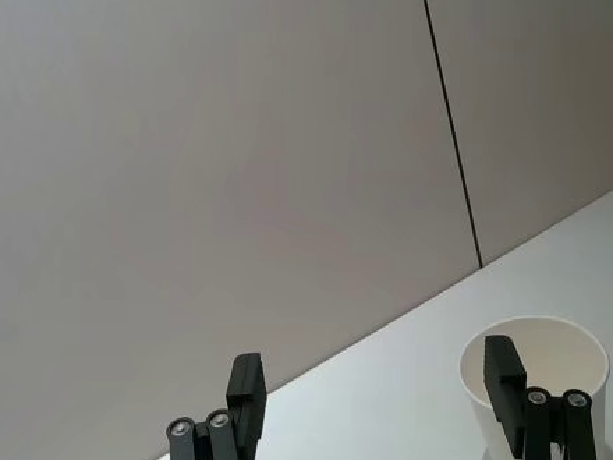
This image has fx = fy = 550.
1. Which of the surface at column 372, row 258 or the surface at column 71, row 364 is the shorter distance from the camera? Answer in a sentence.
Looking at the surface at column 372, row 258 and the surface at column 71, row 364, what sits nearer the lens is the surface at column 71, row 364.
2. Which of the surface at column 254, row 3 and the surface at column 524, row 329 is the camera farther from? Answer in a sentence.
From the camera's viewpoint, the farther of the surface at column 254, row 3 and the surface at column 524, row 329 is the surface at column 254, row 3.
3. What is the depth value of the surface at column 588, row 246? Answer in a sentence.
The surface at column 588, row 246 lies at roughly 593 mm from the camera.
4. Estimate how far from the lens the surface at column 233, row 212 is. Answer in a sentence.
Looking through the camera, the surface at column 233, row 212 is about 478 mm away.
